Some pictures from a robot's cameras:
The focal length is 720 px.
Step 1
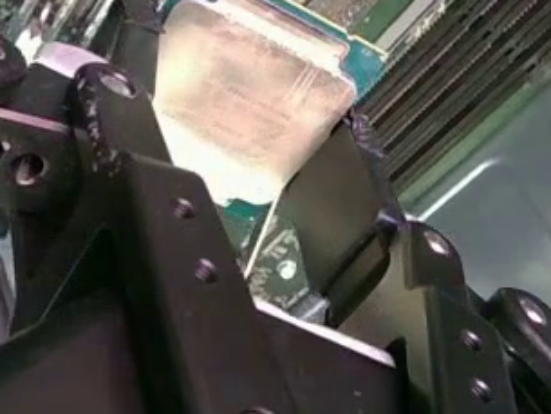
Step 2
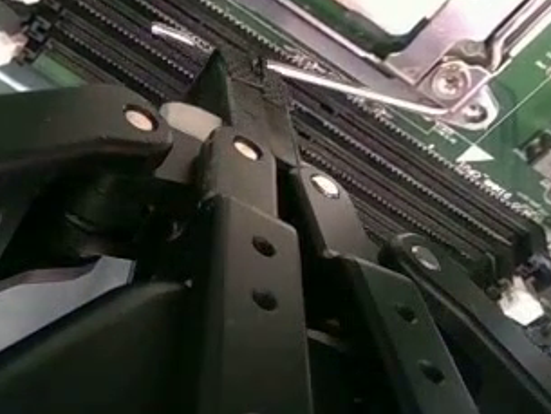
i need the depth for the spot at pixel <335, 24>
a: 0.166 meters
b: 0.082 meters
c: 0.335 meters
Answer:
a
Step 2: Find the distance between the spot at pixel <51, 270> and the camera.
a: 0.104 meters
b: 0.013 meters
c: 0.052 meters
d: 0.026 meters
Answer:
a
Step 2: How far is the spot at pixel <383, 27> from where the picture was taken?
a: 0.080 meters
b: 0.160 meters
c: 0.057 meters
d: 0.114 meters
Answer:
b
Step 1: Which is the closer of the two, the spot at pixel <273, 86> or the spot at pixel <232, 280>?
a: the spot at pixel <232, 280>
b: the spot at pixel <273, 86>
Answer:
a
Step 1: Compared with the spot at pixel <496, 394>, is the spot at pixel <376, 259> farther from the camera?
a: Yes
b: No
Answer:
a
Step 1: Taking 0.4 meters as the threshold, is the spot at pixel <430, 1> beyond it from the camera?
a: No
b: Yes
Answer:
a
